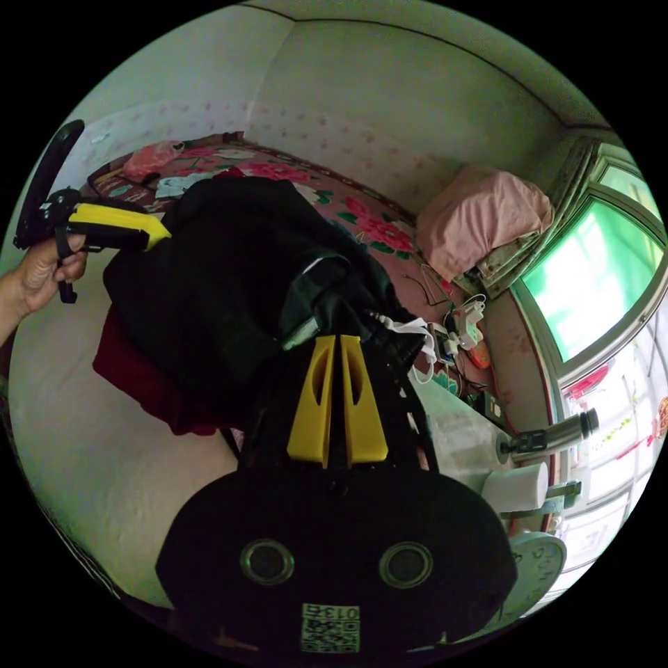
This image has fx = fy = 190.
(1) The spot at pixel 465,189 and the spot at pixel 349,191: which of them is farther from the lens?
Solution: spot at pixel 349,191
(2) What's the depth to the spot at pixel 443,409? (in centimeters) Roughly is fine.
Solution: 45
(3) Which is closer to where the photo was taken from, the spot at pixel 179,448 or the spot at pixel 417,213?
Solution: spot at pixel 179,448
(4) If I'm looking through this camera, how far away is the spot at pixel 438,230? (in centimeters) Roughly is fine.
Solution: 101
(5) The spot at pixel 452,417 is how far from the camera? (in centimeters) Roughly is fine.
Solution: 45
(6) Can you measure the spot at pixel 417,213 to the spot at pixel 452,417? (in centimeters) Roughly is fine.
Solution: 186
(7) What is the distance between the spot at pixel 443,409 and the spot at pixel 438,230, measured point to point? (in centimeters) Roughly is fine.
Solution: 109
